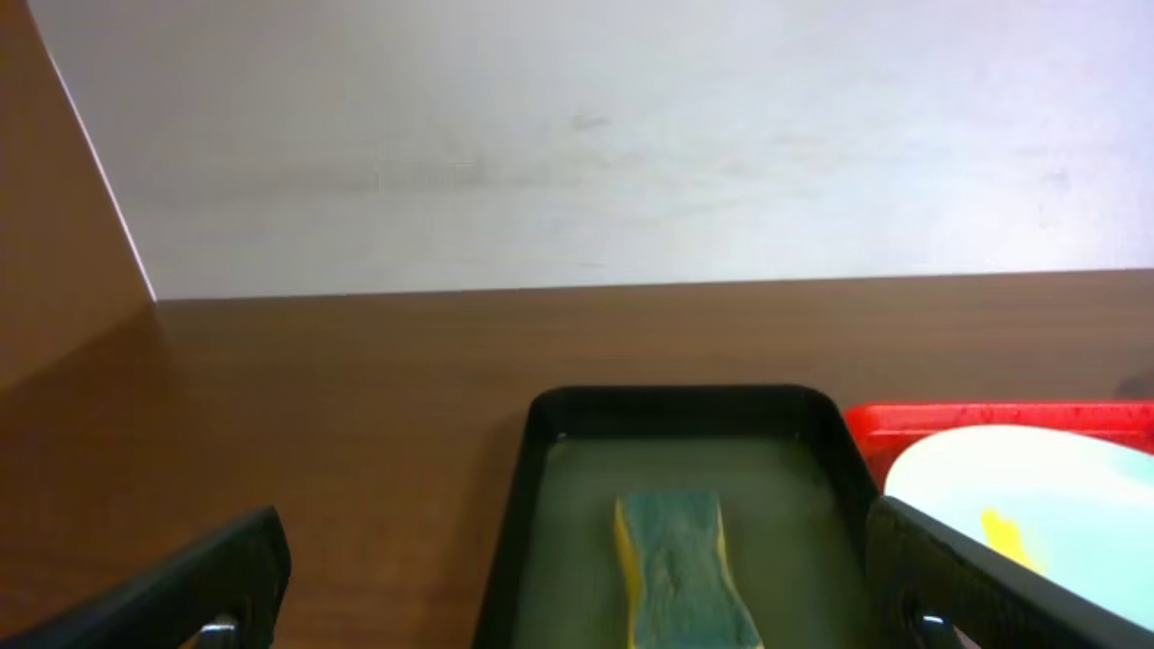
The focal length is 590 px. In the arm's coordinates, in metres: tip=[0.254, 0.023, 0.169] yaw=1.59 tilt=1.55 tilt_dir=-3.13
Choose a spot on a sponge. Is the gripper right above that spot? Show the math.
Sponge: at (680, 568)
Spot straight below the gripper: below the image
Error right in the image: about 0.039 m
Error up in the image: about 0.118 m
Image right, in the arm's axes = (cos(yaw), sin(yaw)) = (cos(1.59), sin(1.59)) = (-0.019, 1.000)
Image up, in the arm's axes = (-sin(yaw), cos(yaw)) = (-1.000, -0.019)
Move = error right * image right + error up * image up = 0.039 * (-0.019, 1.000) + 0.118 * (-1.000, -0.019) = (-0.119, 0.037) m
New position = tip + move = (0.254, 0.023) + (-0.119, 0.037) = (0.135, 0.060) m
Distance to move = sqrt((-0.119)^2 + 0.037^2) = 0.125 m
Lined up (within 0.02 m)? 0.125 >= 0.02, so no
